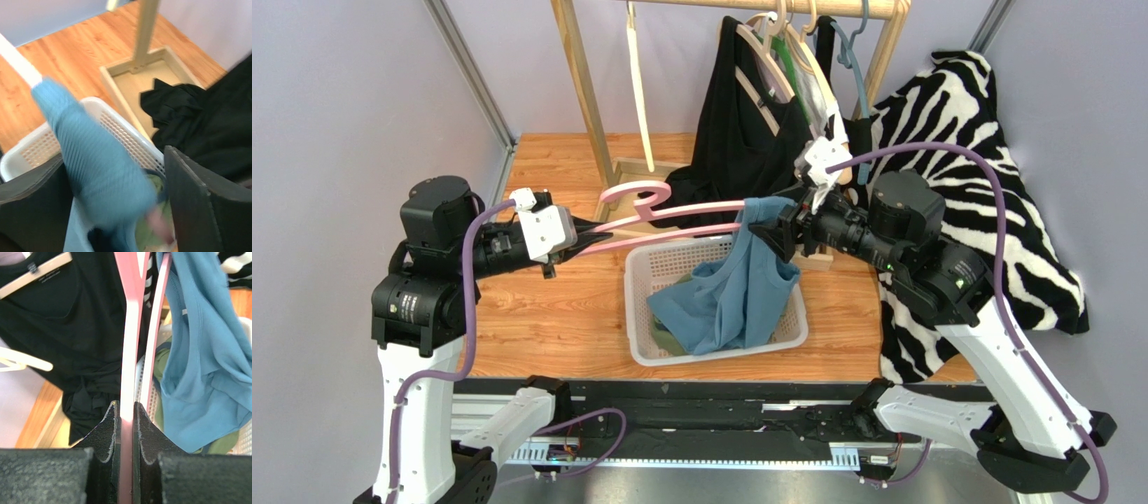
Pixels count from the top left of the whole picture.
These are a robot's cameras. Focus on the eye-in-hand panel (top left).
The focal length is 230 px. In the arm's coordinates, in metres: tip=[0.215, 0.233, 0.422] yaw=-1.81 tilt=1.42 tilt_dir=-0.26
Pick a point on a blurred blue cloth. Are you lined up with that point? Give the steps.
Blurred blue cloth: pixel (102, 163)
Spot straight below the gripper: (108, 227)
Gap right in the image ≈ -0.010 m
Gap up in the image ≈ -0.023 m, ignoring height (the point only appears above the landing spot because of the viewpoint)
Image right, in the arm's axes = (cos(yaw), sin(yaw)) = (cos(-1.81), sin(-1.81)) = (-0.237, -0.972)
Image up, in the arm's axes = (-sin(yaw), cos(yaw)) = (0.972, -0.237)
Move = gap right · image right + gap up · image up = -0.010 · (-0.237, -0.972) + (-0.023) · (0.972, -0.237) = (-0.020, 0.015) m
Goal = tip + move = (0.215, 0.233) + (-0.020, 0.015) = (0.195, 0.248) m
Distance to move = √((-0.020)² + 0.015²) = 0.025 m
Lined up (within 0.02 m)? 0.025 ≥ 0.02, so no
